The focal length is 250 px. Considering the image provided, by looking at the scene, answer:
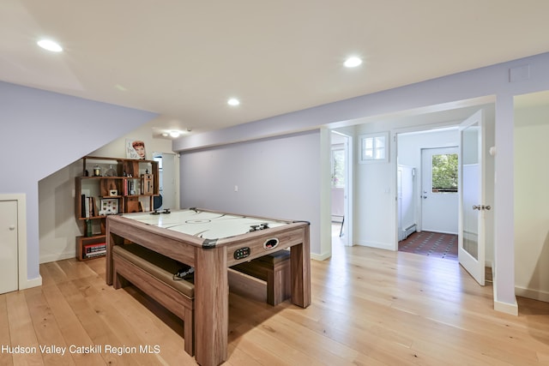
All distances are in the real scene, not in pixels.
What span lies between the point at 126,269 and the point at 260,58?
240cm

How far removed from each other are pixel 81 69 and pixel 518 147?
4351mm

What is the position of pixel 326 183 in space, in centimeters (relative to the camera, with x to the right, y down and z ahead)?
(79, 1, 384)

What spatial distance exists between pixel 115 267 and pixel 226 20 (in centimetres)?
270

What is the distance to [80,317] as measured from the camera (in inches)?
86.6

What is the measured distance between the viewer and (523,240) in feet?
8.53

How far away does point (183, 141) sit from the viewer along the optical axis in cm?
586

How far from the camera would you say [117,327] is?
205 centimetres

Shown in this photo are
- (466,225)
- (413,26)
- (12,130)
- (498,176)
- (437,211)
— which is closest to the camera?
(413,26)

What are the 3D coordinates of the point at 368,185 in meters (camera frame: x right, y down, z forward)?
(1.67, 0.05, 4.51)

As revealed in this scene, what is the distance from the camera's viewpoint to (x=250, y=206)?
4672mm

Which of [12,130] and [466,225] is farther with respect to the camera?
[466,225]

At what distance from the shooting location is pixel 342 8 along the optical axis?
1.55m

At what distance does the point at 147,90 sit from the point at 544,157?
420 centimetres

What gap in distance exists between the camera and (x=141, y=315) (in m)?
2.25

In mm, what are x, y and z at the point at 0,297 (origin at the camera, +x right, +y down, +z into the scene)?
(-2807, 1168, 2598)

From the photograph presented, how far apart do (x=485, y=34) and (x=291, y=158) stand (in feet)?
8.77

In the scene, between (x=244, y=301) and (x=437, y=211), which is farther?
(x=437, y=211)

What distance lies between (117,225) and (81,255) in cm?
166

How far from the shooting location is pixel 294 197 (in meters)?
4.05

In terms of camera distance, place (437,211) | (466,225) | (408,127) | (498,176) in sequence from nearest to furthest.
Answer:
(498,176) < (466,225) < (408,127) < (437,211)

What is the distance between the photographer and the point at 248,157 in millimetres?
4730

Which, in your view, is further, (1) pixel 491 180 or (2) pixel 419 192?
(2) pixel 419 192
